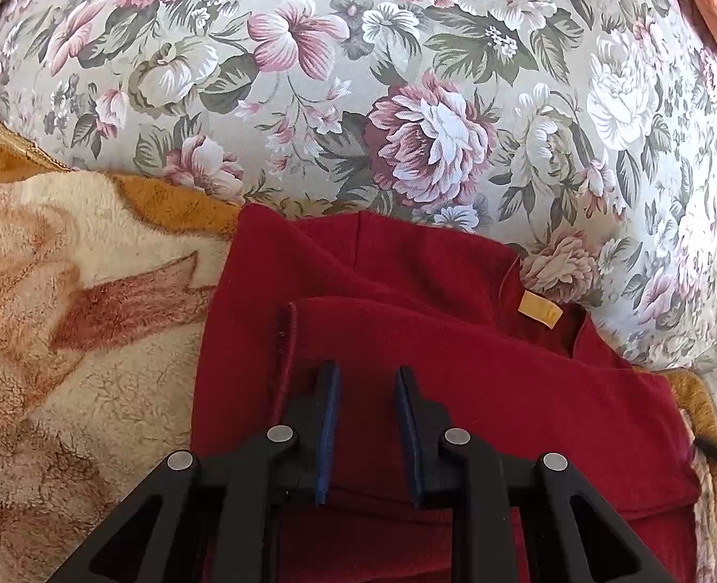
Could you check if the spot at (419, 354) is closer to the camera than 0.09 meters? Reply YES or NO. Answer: NO
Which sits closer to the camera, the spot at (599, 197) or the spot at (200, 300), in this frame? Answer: spot at (200, 300)
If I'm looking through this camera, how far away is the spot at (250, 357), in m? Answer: 0.106
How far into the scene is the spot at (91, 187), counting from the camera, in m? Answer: 0.139
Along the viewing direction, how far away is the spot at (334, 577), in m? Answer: 0.069
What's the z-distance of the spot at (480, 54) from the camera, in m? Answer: 0.168
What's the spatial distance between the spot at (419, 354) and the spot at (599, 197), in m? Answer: 0.213
